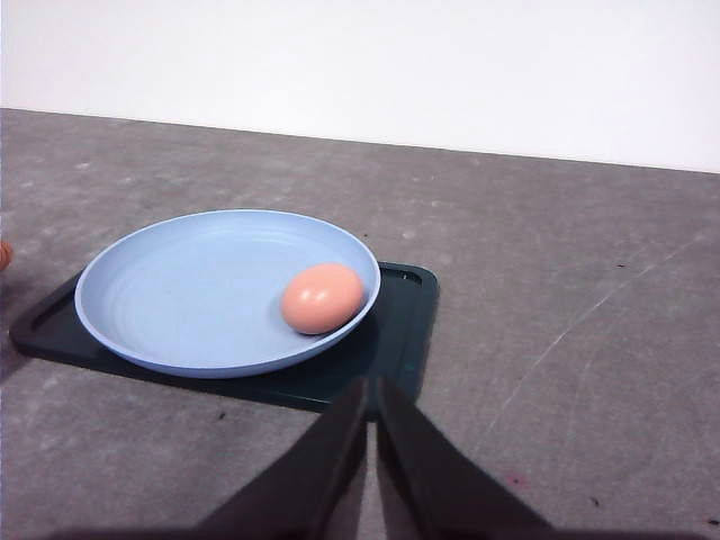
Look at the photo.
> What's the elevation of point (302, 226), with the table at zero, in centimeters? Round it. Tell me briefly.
It's 3 cm up.
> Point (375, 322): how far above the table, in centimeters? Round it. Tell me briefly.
It's 0 cm up.
